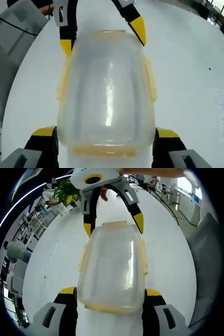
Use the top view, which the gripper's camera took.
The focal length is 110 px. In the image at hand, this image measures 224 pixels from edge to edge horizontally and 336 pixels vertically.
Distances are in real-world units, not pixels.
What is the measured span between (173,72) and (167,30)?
178mm

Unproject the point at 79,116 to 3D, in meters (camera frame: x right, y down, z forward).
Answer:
(-0.035, 0.035, 0.107)

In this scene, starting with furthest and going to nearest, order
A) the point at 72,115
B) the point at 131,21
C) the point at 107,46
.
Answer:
1. the point at 107,46
2. the point at 131,21
3. the point at 72,115

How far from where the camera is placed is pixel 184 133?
0.155 meters

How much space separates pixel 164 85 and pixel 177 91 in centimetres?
3.6

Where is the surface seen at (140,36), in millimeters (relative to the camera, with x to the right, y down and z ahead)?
(45, -72, 147)

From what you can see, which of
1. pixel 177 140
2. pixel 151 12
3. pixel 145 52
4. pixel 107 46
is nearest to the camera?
pixel 177 140

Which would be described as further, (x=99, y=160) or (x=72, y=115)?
(x=99, y=160)

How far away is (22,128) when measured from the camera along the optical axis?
0.492ft

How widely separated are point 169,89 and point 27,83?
1.067 feet

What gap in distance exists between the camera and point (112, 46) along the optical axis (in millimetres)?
152

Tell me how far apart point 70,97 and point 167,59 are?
9.13 inches

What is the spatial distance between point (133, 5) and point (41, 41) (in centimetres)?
29.6

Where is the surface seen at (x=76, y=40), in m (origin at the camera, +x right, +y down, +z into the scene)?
(-0.059, -0.073, 0.161)

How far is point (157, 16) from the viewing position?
0.338 metres

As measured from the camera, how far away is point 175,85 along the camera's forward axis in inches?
7.93

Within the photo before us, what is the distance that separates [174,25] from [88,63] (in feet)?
1.274

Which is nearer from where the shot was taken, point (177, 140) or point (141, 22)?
point (177, 140)

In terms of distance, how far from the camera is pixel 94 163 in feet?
0.450

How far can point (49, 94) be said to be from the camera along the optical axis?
188 mm

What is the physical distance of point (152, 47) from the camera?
9.74 inches

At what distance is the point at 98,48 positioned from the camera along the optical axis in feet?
0.491

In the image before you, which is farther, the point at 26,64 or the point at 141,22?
the point at 26,64
